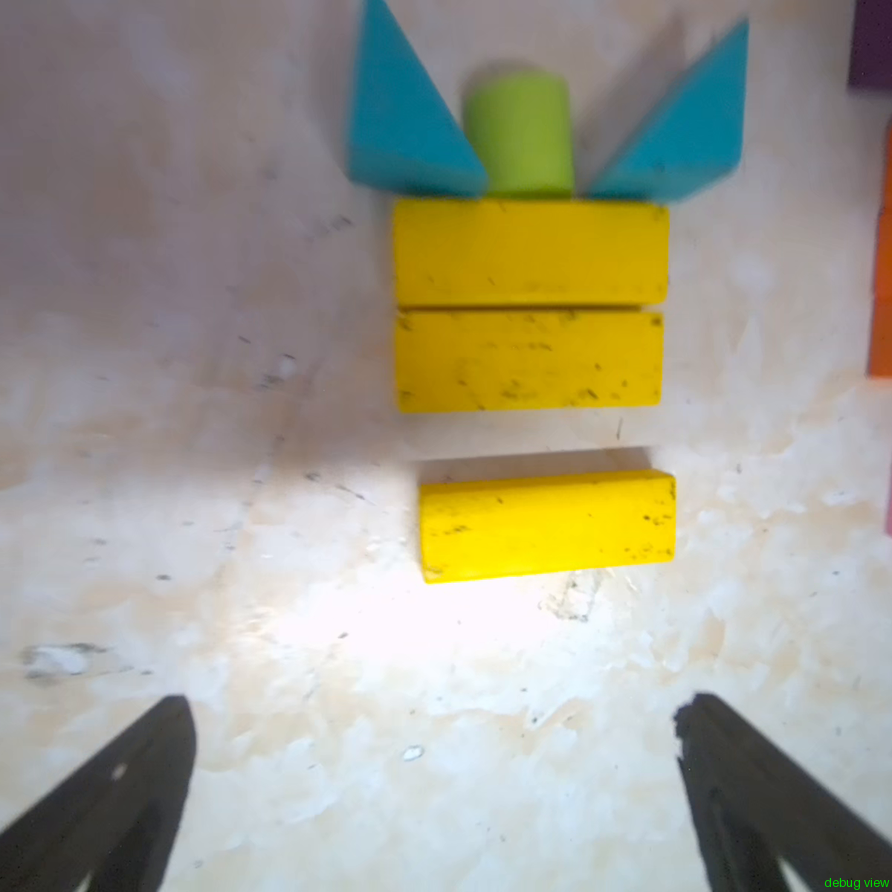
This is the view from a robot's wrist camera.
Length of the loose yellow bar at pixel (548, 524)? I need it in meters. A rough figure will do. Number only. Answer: 0.09
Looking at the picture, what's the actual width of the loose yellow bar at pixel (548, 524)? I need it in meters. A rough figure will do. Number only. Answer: 0.03
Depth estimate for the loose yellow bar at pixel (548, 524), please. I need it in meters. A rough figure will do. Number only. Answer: 0.17
